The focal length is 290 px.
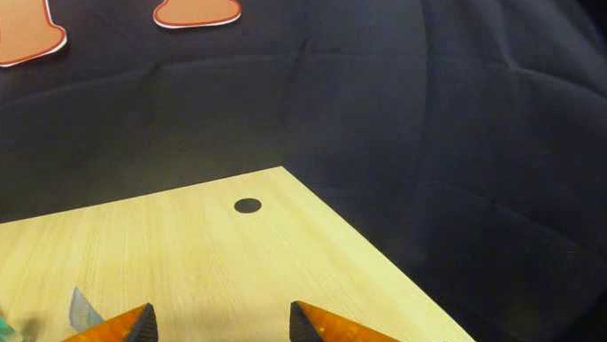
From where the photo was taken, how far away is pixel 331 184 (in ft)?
2.459

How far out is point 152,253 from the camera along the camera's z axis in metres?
0.395

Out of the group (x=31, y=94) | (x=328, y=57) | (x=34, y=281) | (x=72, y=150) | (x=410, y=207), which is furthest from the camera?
(x=410, y=207)

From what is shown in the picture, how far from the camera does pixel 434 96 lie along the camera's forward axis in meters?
0.597

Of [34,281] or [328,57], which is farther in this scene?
[328,57]

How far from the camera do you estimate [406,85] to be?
1.981 feet

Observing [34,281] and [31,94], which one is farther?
[31,94]

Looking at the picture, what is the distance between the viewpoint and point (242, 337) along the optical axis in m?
0.277

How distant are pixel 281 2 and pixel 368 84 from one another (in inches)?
10.69

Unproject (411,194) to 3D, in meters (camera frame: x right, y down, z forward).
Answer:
(0.291, 0.064, 0.716)

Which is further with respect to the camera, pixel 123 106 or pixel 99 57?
pixel 123 106

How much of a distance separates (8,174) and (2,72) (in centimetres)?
25.2

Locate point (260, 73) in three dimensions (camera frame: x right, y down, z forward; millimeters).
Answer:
(-76, -222, 545)

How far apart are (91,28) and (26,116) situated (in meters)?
0.224

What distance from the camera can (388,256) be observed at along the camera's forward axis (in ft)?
2.642

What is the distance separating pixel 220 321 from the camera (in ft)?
0.968

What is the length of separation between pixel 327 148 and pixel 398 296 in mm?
445

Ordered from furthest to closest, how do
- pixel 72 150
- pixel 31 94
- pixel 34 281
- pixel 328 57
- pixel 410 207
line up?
pixel 410 207 → pixel 328 57 → pixel 72 150 → pixel 31 94 → pixel 34 281

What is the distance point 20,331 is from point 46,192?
362mm

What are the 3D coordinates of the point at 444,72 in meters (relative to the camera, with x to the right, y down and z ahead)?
(0.340, -0.245, 0.558)

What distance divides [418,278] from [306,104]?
0.649 meters

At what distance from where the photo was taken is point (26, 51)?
10.55 inches

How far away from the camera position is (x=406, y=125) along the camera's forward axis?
2.129ft
